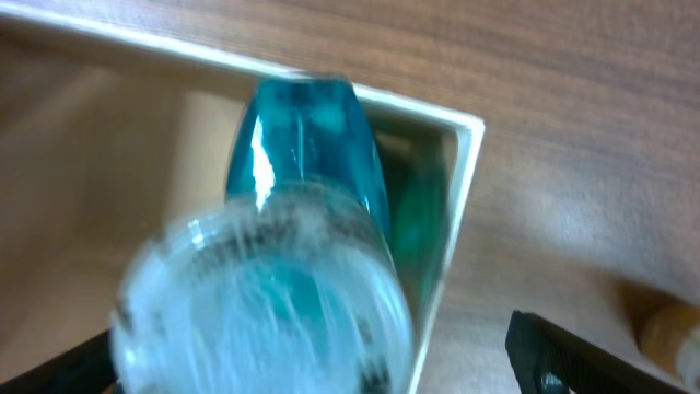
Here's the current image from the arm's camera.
(1) Determine whether the spot at x=498, y=332 is located at a distance greater than 10 cm from the camera.
Solution: yes
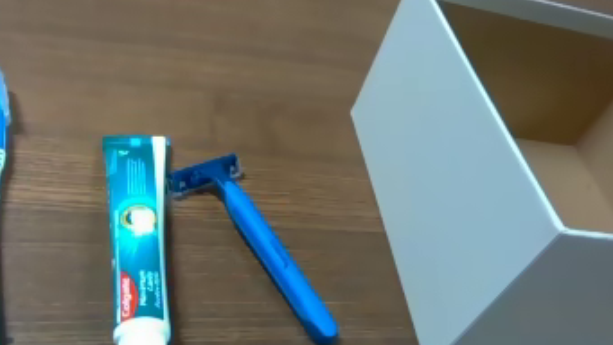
(2) Determine whether the spot at x=612, y=291 is located at a distance greater than 40 cm from the camera.
Solution: no
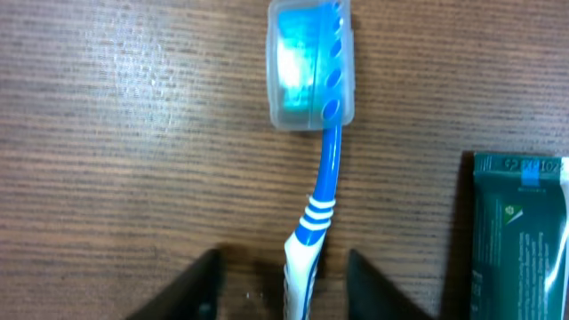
(3) Determine whether the spot at x=352, y=281 is located at a distance greater than 10 cm from the camera.
Solution: no
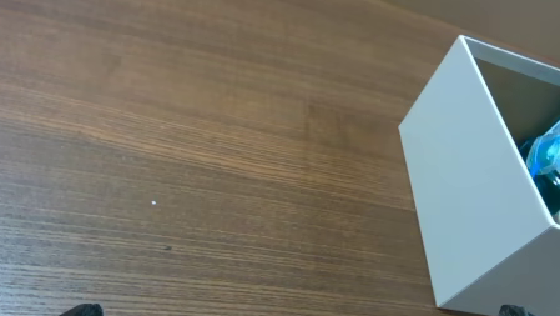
(4) Determine whether the spot at x=359, y=73 is located at a distance greater than 100 cm from the camera.
Solution: no
